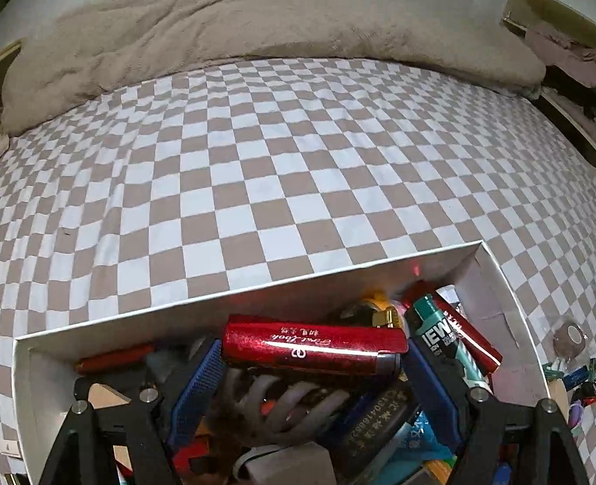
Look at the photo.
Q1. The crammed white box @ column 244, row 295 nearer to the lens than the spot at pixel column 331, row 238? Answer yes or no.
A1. yes

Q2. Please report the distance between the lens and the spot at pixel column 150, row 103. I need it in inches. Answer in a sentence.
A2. Along the camera's viewing axis, the spot at pixel column 150, row 103 is 16.8 in out.

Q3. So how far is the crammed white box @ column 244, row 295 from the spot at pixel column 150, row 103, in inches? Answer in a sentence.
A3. The distance of the crammed white box @ column 244, row 295 from the spot at pixel column 150, row 103 is about 20.1 in.

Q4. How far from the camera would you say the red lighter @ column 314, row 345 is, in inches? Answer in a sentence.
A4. Looking through the camera, the red lighter @ column 314, row 345 is about 4.1 in away.

